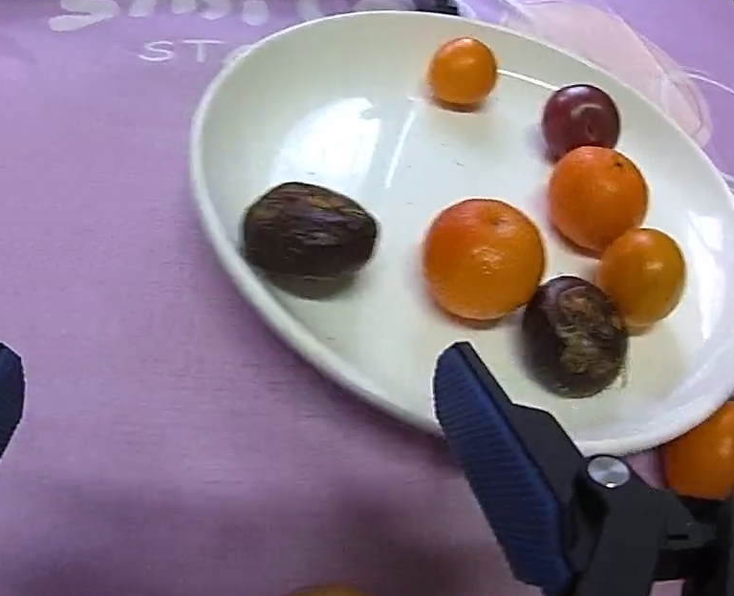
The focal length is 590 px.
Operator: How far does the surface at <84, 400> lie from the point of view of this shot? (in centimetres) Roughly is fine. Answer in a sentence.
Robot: The camera sees the surface at <84, 400> at a depth of 17 cm.
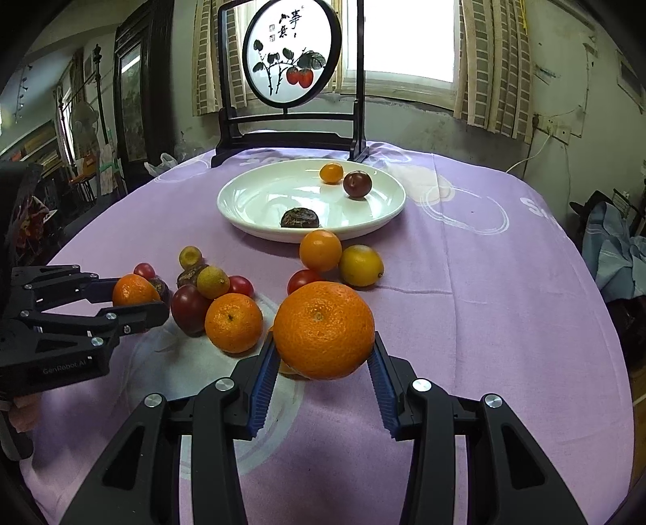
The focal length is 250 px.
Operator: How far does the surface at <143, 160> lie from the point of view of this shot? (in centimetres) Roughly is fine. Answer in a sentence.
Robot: The camera sees the surface at <143, 160> at a depth of 121 cm.
